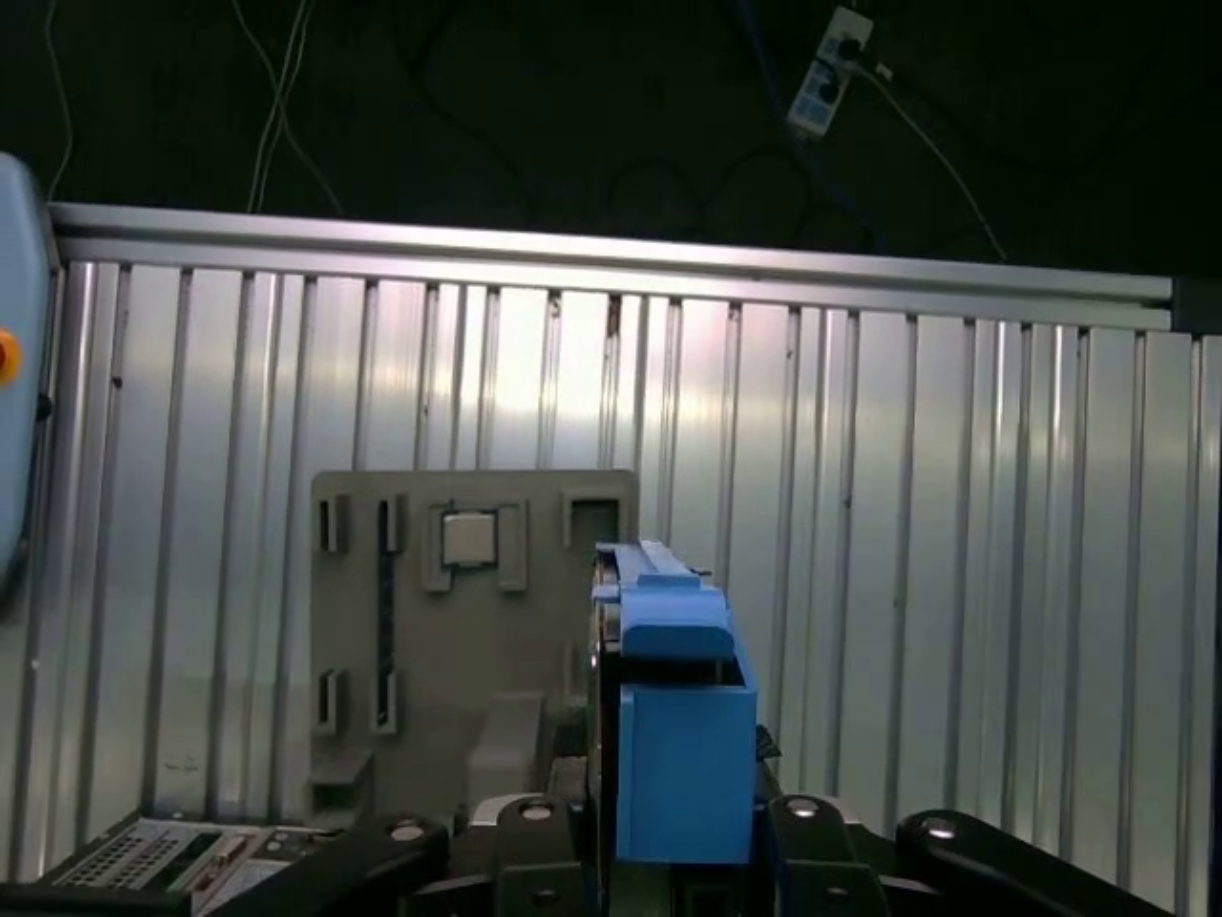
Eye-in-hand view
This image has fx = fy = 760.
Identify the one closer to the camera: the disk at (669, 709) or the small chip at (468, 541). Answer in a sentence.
Between the disk at (669, 709) and the small chip at (468, 541), the one that comes first in depth is the disk.
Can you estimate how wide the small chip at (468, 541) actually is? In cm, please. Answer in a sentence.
To fit around the small chip at (468, 541), the fingers should spread 3.2 centimetres.
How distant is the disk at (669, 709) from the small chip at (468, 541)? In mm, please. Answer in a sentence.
The estimated distance from the disk at (669, 709) to the small chip at (468, 541) is 374 millimetres.
